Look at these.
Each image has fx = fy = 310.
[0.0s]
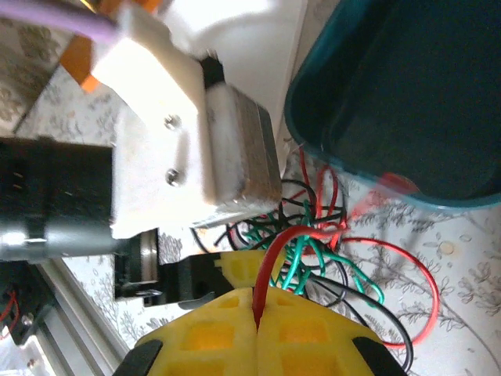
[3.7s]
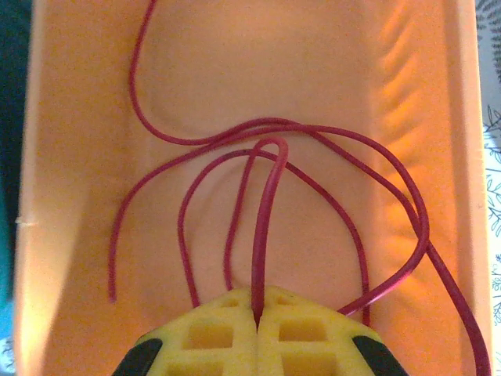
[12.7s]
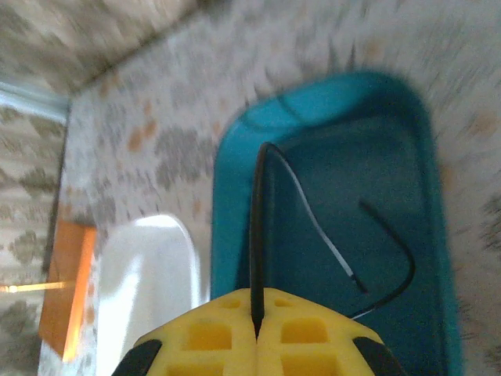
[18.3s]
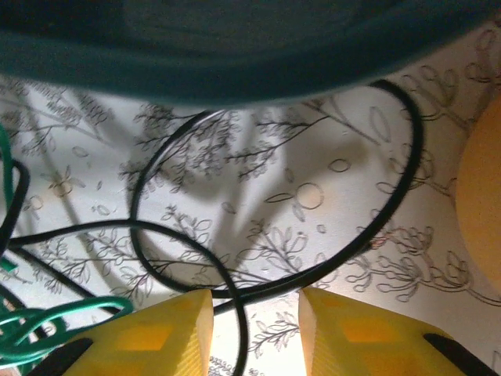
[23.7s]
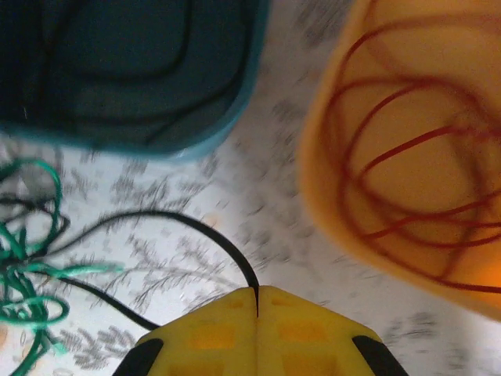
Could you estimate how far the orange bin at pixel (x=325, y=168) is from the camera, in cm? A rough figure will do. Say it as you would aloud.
twenty centimetres
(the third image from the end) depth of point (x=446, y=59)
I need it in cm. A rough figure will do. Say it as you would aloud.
twenty-two centimetres
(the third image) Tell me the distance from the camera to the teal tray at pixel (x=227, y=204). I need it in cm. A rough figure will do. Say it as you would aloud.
twenty-six centimetres
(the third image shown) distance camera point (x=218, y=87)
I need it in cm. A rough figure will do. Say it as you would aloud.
thirty-seven centimetres
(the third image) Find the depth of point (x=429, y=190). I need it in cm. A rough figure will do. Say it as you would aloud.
sixteen centimetres
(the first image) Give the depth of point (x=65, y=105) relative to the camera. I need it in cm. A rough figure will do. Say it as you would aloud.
fifty-one centimetres
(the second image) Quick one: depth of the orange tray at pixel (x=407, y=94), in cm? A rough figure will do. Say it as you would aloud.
thirteen centimetres
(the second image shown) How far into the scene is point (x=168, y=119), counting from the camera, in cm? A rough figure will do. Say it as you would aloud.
eighteen centimetres
